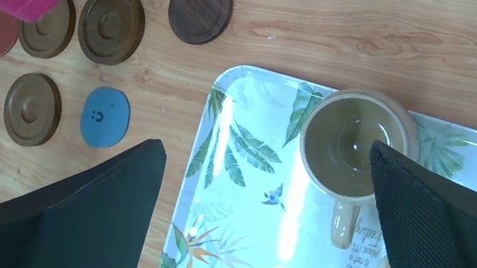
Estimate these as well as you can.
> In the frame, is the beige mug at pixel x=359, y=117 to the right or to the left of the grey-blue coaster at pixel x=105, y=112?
Right
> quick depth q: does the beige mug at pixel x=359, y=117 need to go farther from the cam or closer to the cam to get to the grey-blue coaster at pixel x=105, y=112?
Farther
